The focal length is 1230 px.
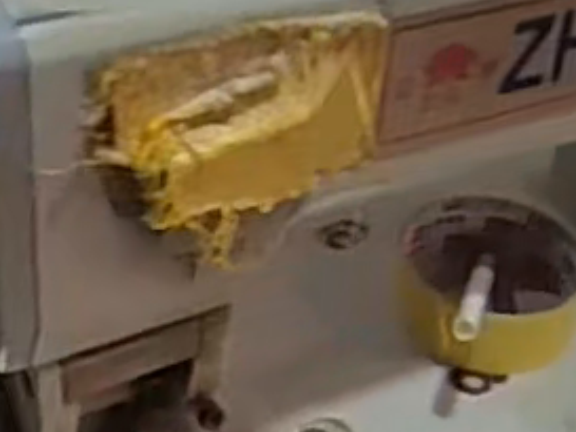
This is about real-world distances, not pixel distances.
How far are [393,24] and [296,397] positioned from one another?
18.2cm

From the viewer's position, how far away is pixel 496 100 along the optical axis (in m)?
0.40

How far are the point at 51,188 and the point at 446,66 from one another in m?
0.13

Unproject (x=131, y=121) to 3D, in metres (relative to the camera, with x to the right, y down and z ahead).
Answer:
(-0.041, -0.025, 0.326)

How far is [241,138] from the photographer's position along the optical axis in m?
0.34

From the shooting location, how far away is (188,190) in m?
0.33

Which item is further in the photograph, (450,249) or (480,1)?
(450,249)

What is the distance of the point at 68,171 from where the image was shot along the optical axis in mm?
328

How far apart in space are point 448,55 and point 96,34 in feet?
0.40

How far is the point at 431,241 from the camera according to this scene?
1.850 ft

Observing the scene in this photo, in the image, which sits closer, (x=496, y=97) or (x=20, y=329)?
(x=20, y=329)

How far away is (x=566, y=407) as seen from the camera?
50.1cm

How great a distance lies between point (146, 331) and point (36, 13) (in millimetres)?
125

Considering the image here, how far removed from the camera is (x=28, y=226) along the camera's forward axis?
13.03 inches

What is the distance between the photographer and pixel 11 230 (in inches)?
12.97

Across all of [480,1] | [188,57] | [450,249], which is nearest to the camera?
[188,57]

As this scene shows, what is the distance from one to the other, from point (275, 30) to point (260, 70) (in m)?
0.01

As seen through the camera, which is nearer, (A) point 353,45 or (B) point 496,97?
(A) point 353,45

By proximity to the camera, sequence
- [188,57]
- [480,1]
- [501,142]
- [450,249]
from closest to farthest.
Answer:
[188,57]
[480,1]
[501,142]
[450,249]

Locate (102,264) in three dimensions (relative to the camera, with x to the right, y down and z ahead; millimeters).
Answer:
(-53, 14, 351)

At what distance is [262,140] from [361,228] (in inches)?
9.57

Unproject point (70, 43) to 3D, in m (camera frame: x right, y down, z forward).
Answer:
(-0.054, -0.043, 0.306)

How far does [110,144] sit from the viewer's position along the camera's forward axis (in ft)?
1.07
